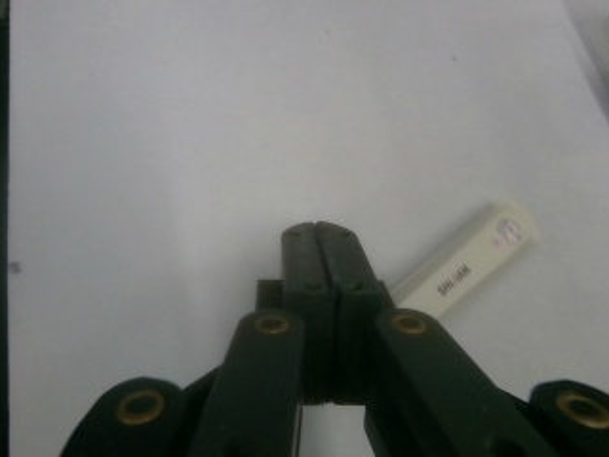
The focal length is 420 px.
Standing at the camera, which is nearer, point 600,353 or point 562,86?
point 600,353

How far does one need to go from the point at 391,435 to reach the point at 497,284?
0.073 meters

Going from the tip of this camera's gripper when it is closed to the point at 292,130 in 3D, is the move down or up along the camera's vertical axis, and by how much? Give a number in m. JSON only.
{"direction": "up", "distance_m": 0.037}

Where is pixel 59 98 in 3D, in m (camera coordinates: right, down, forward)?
(-0.074, -0.039, 0.119)

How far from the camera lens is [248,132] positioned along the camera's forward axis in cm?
12.5

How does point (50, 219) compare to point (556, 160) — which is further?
point (556, 160)

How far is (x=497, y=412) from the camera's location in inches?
2.02

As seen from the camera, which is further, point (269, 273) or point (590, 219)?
point (590, 219)

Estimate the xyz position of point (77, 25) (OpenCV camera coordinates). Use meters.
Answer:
(-0.073, -0.066, 0.128)

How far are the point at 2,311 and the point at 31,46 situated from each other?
0.082 m

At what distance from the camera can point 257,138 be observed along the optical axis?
4.90 inches

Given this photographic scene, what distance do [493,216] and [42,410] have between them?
13.2cm

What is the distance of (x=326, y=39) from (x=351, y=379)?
112 millimetres

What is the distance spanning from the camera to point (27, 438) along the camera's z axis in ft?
0.300

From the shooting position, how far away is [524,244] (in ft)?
0.416

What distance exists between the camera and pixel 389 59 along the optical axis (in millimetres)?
141

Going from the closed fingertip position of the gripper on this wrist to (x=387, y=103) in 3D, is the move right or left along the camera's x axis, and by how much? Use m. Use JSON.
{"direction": "right", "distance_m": 0.025}

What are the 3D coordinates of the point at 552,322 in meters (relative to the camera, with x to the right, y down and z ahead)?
(0.070, 0.027, 0.121)

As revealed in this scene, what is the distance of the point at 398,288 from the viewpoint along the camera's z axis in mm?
117

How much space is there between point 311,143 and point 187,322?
6.3cm

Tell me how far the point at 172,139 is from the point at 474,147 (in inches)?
3.72

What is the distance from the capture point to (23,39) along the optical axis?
12.4cm

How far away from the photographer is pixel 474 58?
0.147m

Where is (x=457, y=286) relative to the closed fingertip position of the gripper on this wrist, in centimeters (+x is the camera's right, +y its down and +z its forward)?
(4.1, 1.0, 0.6)

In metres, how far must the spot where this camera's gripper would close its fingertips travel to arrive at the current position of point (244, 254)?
0.018
